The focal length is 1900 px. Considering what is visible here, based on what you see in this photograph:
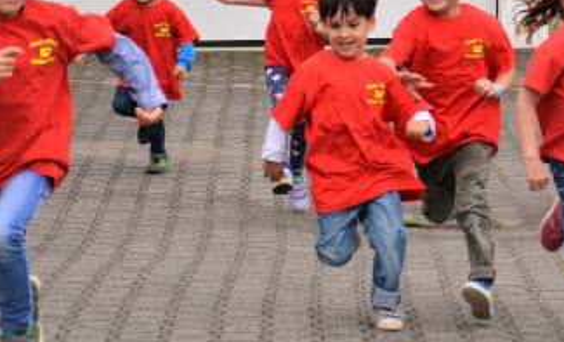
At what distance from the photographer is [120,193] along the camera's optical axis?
10.5m

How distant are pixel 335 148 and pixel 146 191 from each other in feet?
11.7

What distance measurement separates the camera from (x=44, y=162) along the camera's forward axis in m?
6.07

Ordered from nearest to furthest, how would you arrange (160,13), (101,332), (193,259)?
1. (101,332)
2. (193,259)
3. (160,13)

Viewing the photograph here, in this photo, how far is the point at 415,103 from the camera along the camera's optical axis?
7.11m

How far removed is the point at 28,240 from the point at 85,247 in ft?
1.01

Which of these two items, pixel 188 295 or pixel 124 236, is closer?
pixel 188 295

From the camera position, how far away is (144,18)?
36.3 ft

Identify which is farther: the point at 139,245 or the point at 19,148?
the point at 139,245

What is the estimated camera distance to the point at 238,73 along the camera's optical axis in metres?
14.9

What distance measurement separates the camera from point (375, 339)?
23.0 feet

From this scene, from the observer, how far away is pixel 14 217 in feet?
19.4

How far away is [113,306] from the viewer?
7.65 m

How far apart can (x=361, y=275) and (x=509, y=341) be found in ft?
4.76

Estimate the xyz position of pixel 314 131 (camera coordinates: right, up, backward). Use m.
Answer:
(0.12, 0.15, -7.19)

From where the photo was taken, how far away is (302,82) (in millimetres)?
7117

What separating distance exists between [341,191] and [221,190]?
11.6 feet

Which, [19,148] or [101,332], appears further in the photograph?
[101,332]

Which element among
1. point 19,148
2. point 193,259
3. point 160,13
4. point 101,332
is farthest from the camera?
point 160,13

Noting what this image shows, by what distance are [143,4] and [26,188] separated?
5.17m

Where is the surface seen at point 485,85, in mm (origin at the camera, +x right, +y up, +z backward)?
(797, 334, -7427)

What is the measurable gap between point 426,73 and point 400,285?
88 cm

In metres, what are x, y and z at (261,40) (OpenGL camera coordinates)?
(-0.17, 1.09, -15.95)
